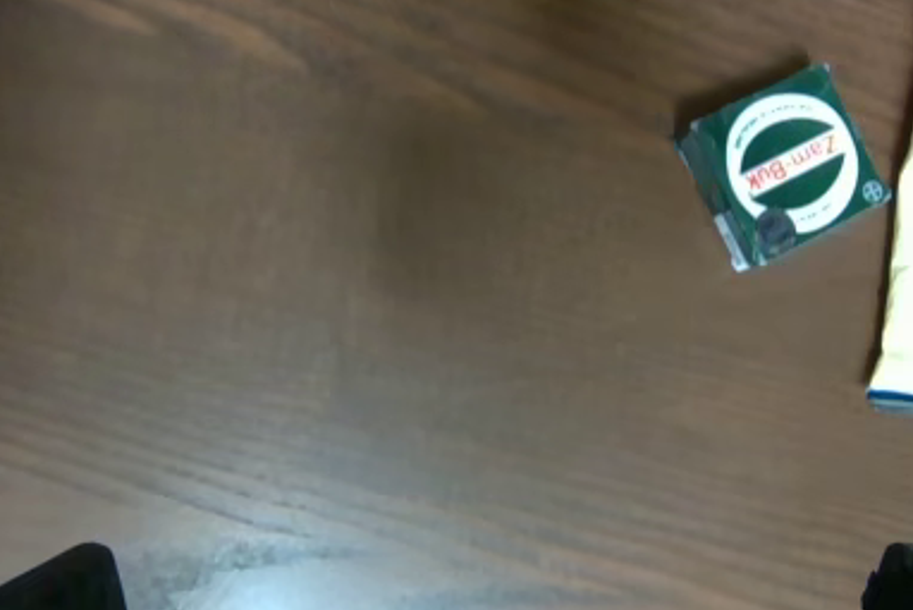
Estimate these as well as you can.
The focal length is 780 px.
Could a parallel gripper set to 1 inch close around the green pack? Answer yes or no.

No

